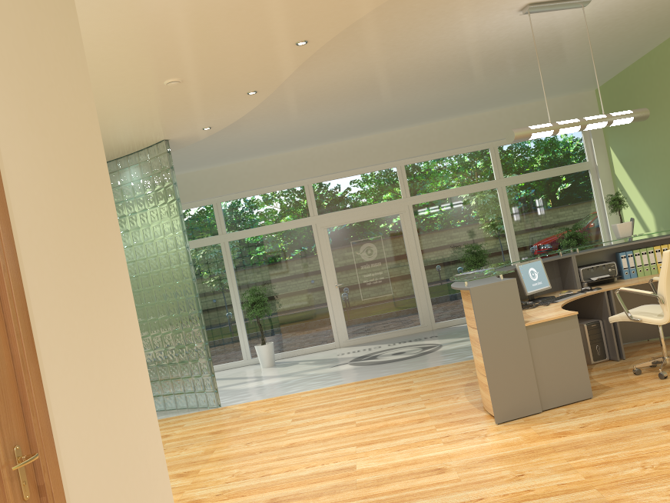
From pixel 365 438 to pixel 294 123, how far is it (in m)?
5.29

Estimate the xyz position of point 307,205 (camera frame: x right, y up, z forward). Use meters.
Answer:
(-0.48, 0.80, 11.94)

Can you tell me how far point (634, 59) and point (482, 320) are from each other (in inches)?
256

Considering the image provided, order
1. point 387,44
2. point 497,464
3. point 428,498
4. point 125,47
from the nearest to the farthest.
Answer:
point 428,498 < point 497,464 < point 125,47 < point 387,44

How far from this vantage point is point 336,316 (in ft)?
39.0

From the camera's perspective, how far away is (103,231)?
2898 millimetres

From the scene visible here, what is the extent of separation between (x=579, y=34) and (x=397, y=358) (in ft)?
15.4

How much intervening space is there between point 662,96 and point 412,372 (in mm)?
5204

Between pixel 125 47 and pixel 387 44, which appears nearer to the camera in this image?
pixel 125 47

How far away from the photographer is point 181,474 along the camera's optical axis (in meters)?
5.56

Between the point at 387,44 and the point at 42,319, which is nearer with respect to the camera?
the point at 42,319

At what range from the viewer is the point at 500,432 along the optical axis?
501 centimetres

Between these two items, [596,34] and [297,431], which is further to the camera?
[596,34]

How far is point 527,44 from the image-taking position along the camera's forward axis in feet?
25.9

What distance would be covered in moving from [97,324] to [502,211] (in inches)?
394

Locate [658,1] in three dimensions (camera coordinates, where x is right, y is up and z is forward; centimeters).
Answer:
(339, 262, 722)

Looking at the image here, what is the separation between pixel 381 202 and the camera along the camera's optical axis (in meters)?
11.9

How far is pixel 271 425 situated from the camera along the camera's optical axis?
6.74 meters

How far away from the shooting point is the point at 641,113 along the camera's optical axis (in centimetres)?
666

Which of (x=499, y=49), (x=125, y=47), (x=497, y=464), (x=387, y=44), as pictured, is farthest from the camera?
(x=499, y=49)

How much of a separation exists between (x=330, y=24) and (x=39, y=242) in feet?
12.5

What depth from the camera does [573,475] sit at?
3897 mm

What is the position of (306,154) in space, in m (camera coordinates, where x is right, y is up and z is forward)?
(-0.49, 1.68, 11.82)
